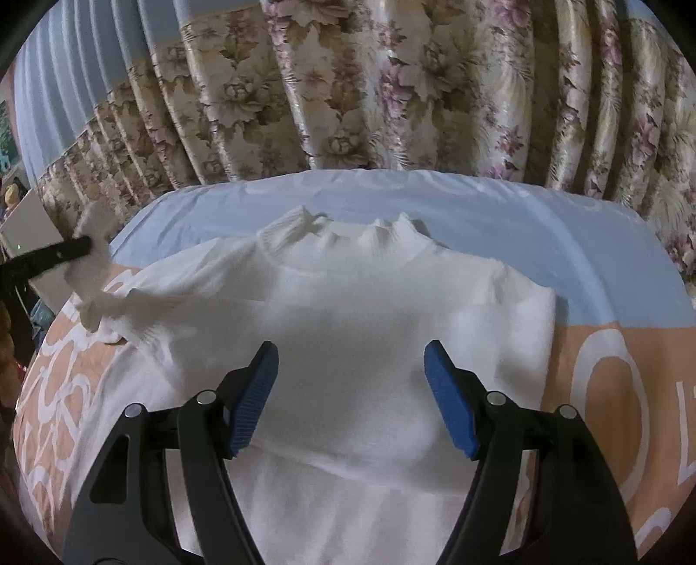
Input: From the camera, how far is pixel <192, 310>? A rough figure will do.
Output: The distance from the camera to pixel <192, 310> comes out to 23 centimeters.
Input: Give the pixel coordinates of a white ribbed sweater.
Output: <369, 313>
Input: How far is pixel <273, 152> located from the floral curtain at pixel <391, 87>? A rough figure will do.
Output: Measured in 3D, the distance from pixel <273, 152> to the floral curtain at pixel <391, 87> is 38 centimeters.
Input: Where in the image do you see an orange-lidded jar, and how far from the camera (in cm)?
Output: I don't see an orange-lidded jar.
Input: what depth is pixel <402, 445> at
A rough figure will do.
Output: In this image, the depth of pixel <402, 445> is roughly 13 centimeters.
